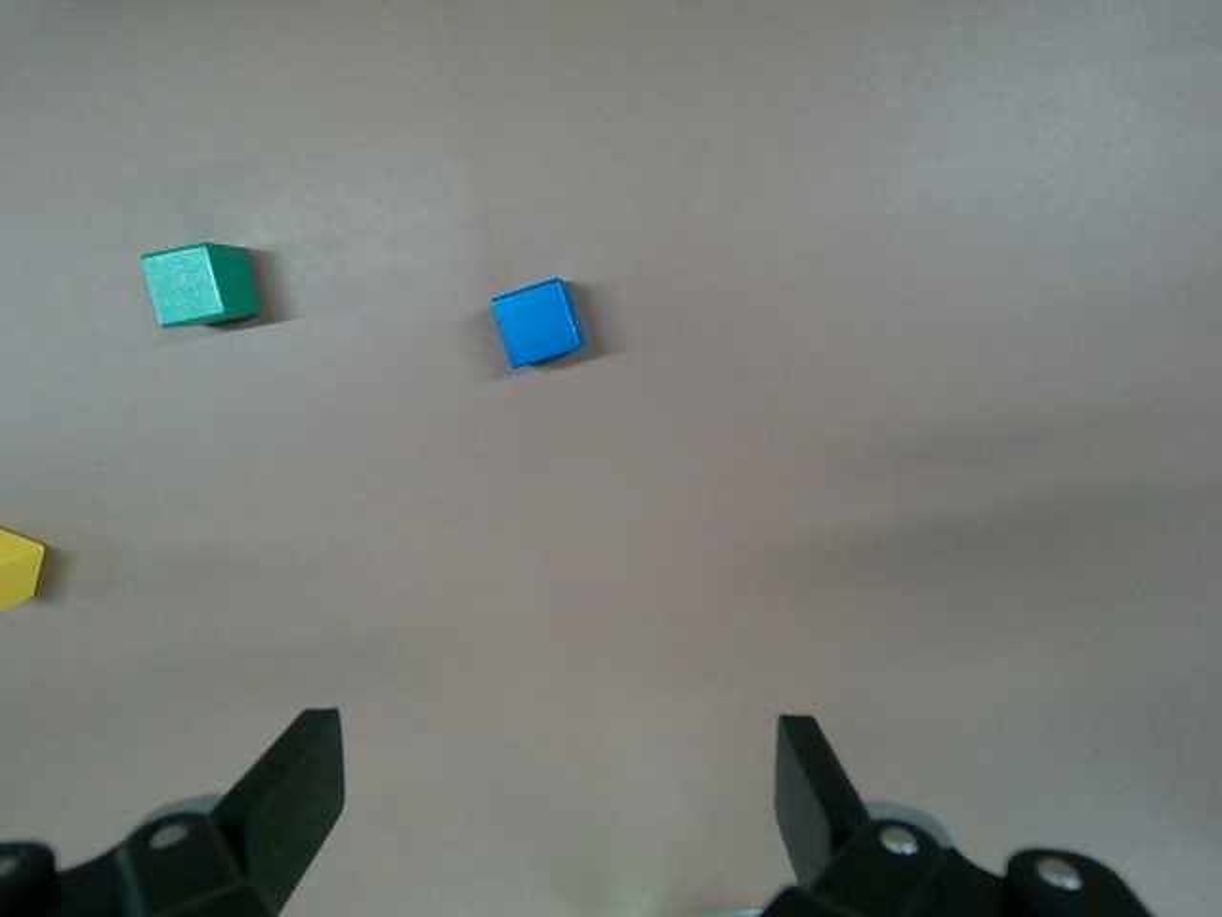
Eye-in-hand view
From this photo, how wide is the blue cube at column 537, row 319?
~5.2 cm
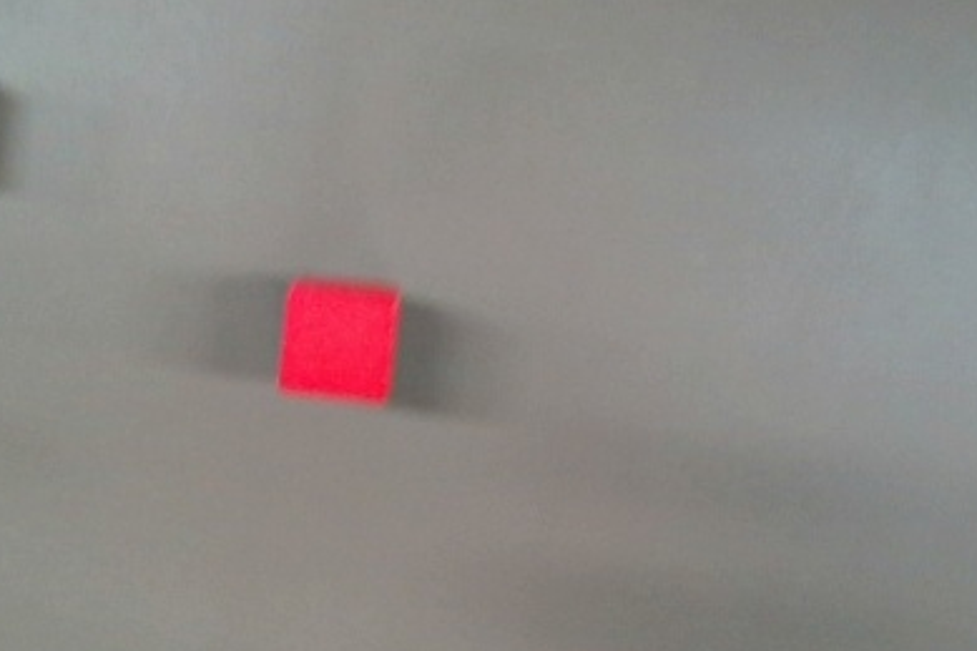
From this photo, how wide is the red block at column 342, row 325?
~5.4 cm
